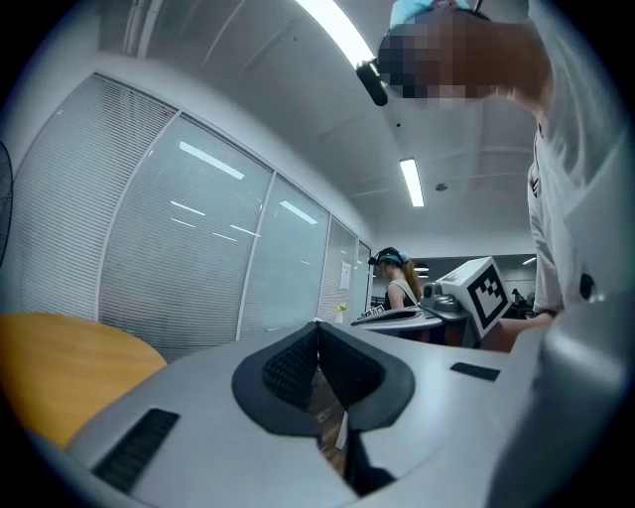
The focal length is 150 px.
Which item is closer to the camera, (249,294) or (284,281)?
(249,294)

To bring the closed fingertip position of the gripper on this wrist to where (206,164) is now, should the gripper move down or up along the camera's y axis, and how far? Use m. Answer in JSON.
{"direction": "up", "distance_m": 0.769}

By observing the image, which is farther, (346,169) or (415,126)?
(346,169)

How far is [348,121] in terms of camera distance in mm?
1782

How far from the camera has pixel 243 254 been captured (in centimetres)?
122.6

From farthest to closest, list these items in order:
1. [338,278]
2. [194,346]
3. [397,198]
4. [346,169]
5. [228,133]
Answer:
[397,198], [346,169], [338,278], [228,133], [194,346]

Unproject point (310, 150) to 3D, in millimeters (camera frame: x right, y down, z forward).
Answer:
(-109, -1500, 1932)

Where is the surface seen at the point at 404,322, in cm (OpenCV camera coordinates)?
(9.5, 7.6, 14.2)

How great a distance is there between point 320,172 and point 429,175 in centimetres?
228.5

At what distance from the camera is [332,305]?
2256mm

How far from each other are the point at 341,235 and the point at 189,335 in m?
2.357

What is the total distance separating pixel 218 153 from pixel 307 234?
49.72 inches

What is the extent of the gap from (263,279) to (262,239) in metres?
0.376

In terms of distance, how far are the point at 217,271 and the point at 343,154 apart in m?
2.642

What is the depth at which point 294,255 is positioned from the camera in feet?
5.502

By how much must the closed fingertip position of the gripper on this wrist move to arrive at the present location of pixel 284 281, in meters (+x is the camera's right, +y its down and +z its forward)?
(-0.361, 0.244, 1.446)

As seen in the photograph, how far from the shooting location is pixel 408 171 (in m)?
1.662

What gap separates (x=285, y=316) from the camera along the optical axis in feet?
5.075

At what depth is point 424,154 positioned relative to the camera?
2070 millimetres

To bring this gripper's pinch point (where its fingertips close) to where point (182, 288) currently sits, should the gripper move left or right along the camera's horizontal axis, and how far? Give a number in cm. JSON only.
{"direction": "left", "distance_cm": 96.2}

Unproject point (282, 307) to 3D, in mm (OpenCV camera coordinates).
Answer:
(-375, 573, 1525)

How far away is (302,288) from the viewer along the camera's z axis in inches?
69.23

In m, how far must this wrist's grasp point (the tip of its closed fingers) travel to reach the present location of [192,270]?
1.209

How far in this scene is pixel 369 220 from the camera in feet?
11.826

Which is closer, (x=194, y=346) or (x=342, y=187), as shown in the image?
(x=194, y=346)

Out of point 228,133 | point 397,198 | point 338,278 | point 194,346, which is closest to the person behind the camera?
point 194,346

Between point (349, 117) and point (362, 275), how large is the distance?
2.941 meters
